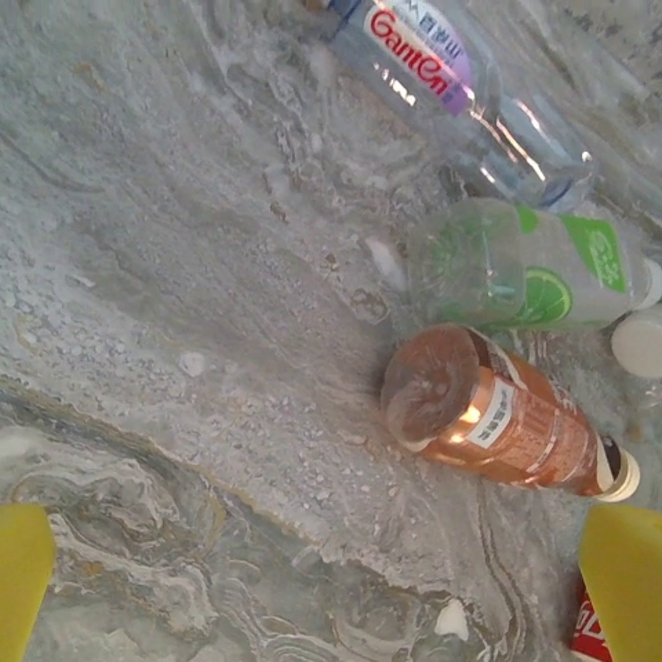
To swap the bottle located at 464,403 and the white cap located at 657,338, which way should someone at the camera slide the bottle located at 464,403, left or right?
right

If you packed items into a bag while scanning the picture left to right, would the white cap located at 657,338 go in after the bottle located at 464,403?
yes

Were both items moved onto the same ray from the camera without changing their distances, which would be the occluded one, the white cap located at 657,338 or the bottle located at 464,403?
the white cap

